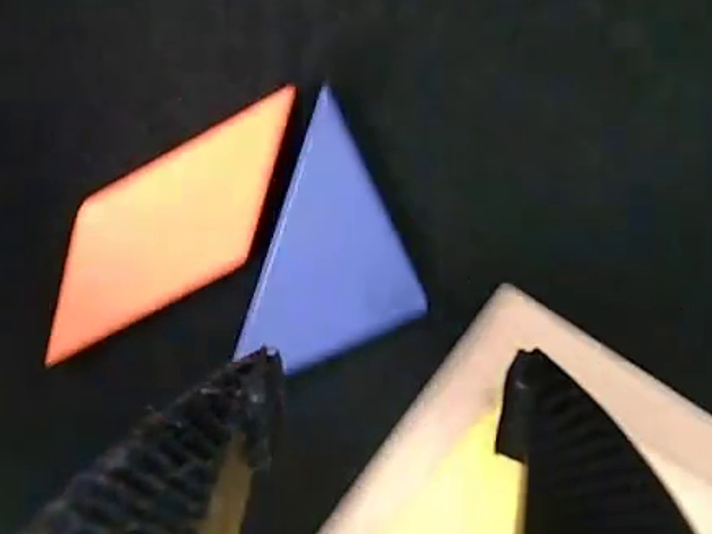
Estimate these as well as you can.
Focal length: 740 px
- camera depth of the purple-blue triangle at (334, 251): 16 centimetres.
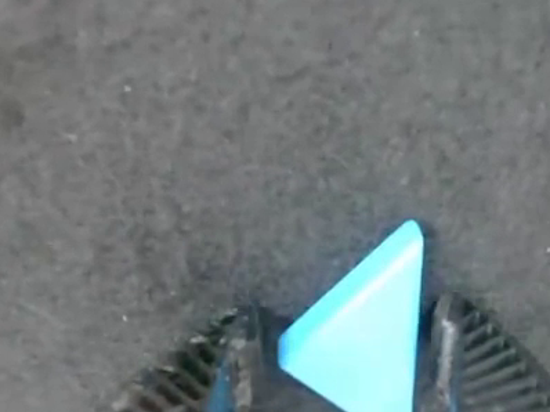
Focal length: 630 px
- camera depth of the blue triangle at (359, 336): 12 centimetres.
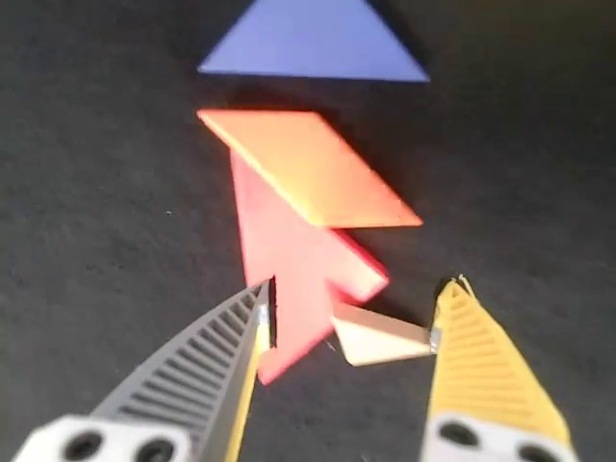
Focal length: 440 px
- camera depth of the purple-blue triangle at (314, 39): 12 centimetres.
